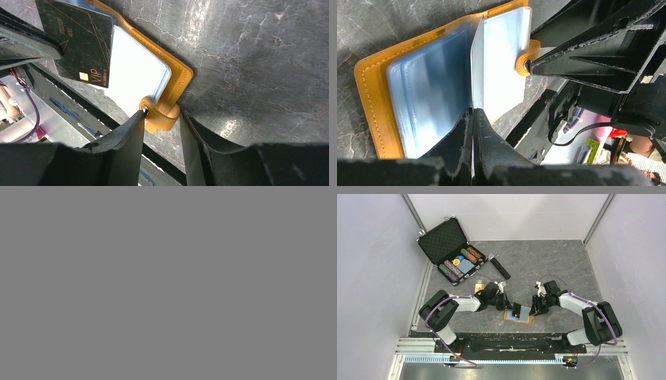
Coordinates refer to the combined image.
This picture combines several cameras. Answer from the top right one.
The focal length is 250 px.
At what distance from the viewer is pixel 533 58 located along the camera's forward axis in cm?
23.0

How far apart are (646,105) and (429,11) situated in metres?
0.330

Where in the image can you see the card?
(477,68)

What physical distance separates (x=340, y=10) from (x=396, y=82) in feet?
0.136

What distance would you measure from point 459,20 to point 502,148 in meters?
0.098

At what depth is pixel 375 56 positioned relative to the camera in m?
0.114

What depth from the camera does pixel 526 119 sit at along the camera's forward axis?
337 mm

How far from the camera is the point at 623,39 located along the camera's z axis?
188 mm

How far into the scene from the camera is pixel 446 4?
0.485 ft

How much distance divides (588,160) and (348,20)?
77.2cm

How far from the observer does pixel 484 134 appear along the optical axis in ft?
0.340

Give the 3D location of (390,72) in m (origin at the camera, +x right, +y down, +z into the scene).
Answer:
(-0.055, -0.010, 0.121)

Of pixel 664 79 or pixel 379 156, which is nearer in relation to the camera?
pixel 379 156

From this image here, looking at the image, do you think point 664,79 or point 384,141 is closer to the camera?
point 384,141

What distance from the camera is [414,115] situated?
0.471ft

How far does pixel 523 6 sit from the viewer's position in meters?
0.211

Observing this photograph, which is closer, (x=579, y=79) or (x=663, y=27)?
(x=663, y=27)

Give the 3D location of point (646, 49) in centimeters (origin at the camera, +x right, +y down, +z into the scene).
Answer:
(9.9, -3.0, 18.2)
